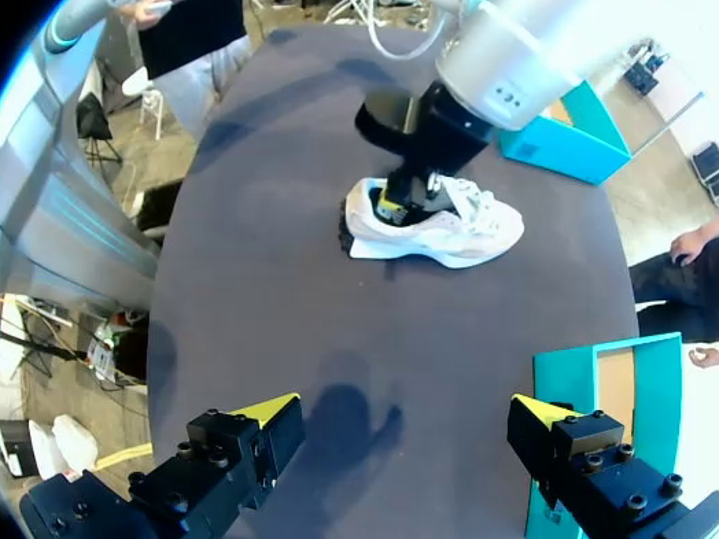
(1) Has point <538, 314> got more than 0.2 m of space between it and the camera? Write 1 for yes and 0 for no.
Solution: 1
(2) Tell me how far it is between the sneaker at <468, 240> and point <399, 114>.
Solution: Close to 0.217 m.
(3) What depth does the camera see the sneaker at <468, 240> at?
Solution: I'd say 0.389 m.
